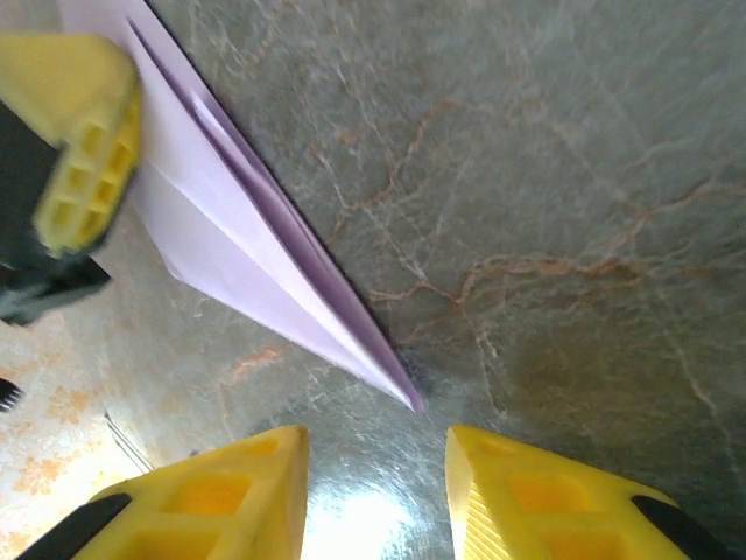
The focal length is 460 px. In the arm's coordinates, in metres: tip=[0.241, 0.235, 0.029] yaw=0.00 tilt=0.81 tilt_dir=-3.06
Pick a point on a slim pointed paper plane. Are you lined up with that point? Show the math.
Slim pointed paper plane: at (229, 233)
Spot straight below the gripper: (424, 412)
Error right in the image ≈ -0.077 m
Error up in the image ≈ 0.020 m
Image right, in the arm's axes = (cos(yaw), sin(yaw)) = (cos(0.00), sin(0.00)) = (1.000, 0.000)
Image up, in the arm's axes = (-sin(yaw), cos(yaw)) = (0.000, 1.000)
Move = error right × image right + error up × image up = -0.077 × (1.000, 0.000) + 0.020 × (0.000, 1.000) = (-0.077, 0.020) m
New position = tip + move = (0.241, 0.235) + (-0.077, 0.020) = (0.164, 0.255) m
Distance to move = √((-0.077)² + 0.020²) = 0.080 m
Lined up (within 0.02 m)? 0.080 ≥ 0.02, so no
